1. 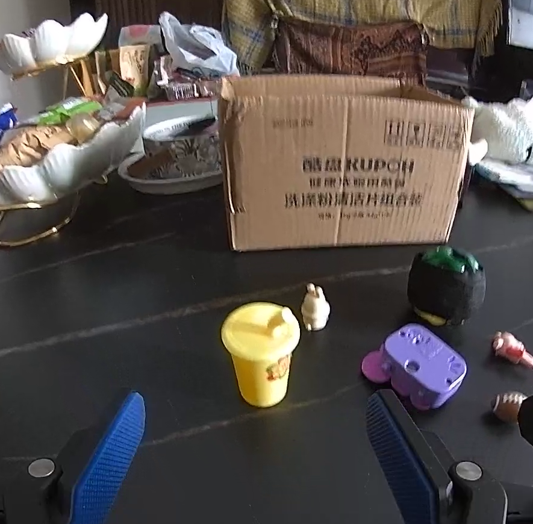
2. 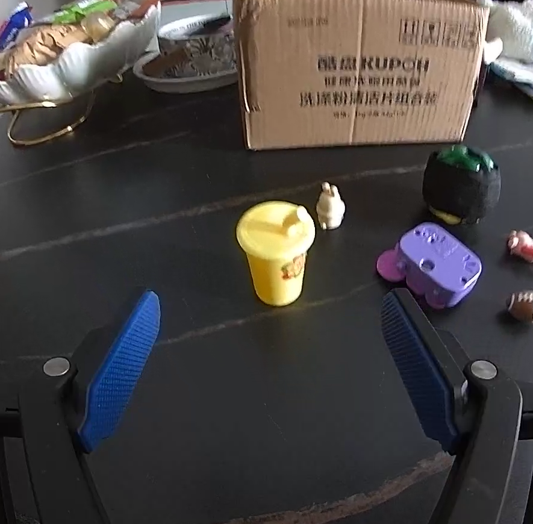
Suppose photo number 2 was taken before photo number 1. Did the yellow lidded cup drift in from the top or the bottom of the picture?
the top
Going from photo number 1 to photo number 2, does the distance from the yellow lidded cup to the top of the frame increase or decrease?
decrease
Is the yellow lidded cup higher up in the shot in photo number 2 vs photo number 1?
yes
